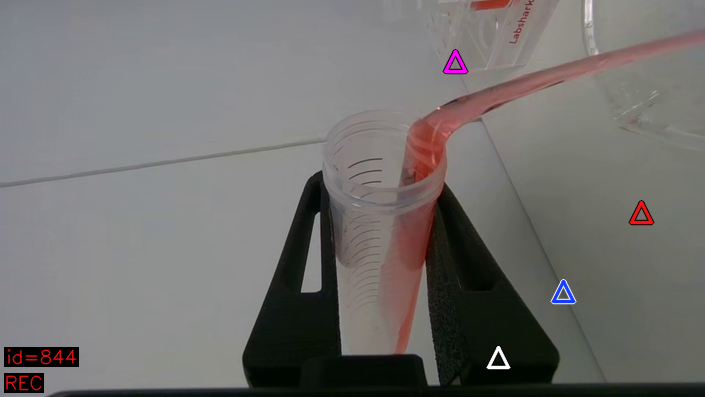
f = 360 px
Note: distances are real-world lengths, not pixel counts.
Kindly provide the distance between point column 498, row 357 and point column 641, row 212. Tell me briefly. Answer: It comes to 24.6 centimetres.
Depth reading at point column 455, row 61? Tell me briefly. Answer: Estimated at 29.3 centimetres.
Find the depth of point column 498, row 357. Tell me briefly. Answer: Looks like 6.3 centimetres.
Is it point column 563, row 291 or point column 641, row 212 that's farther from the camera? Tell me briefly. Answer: Point column 563, row 291 lies farther out.
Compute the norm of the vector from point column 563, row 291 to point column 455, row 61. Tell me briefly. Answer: That's roughly 22.9 centimetres.
